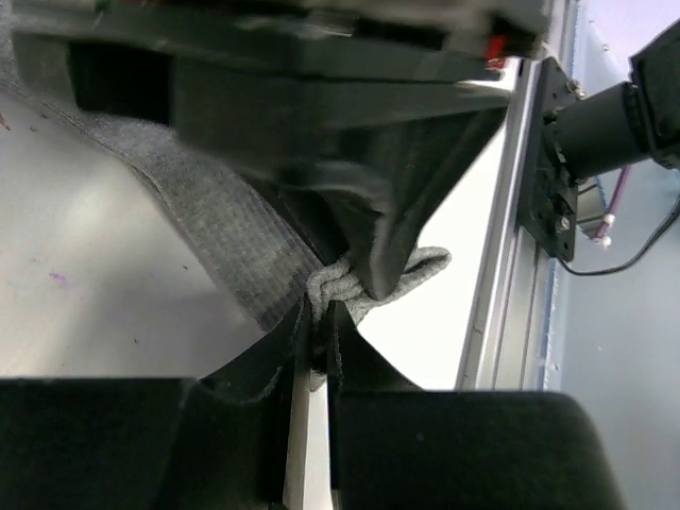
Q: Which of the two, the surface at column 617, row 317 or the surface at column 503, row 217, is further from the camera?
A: The surface at column 617, row 317
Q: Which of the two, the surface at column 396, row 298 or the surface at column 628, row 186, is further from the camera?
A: The surface at column 628, row 186
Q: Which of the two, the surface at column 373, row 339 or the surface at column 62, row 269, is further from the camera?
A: The surface at column 373, row 339
